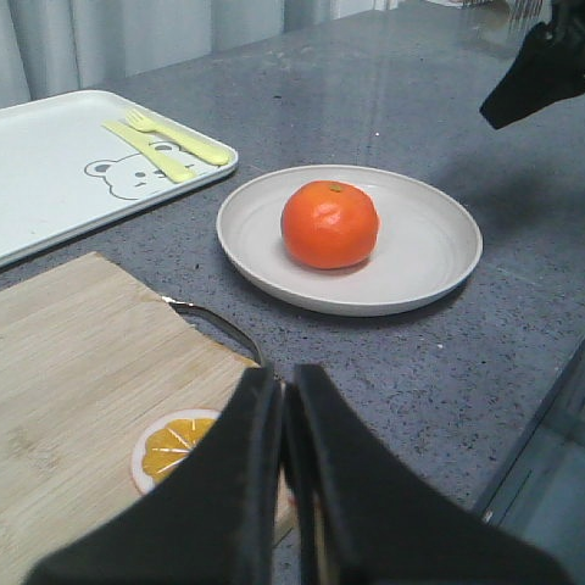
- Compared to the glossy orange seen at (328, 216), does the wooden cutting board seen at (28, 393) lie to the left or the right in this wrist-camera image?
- Left
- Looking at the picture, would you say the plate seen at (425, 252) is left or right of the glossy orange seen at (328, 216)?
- Right
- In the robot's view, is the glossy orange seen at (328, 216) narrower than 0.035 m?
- No
